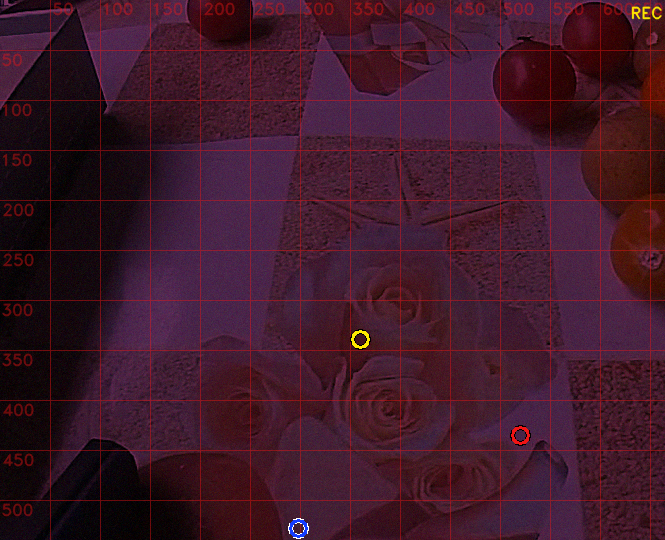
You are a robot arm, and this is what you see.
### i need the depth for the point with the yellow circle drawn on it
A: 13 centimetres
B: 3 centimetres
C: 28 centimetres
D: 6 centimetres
A: 13 centimetres

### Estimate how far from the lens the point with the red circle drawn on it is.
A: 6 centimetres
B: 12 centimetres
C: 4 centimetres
B: 12 centimetres

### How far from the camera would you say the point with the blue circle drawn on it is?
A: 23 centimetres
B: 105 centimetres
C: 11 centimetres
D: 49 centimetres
C: 11 centimetres

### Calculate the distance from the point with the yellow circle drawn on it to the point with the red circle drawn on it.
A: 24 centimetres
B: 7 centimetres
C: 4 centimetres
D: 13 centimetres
C: 4 centimetres

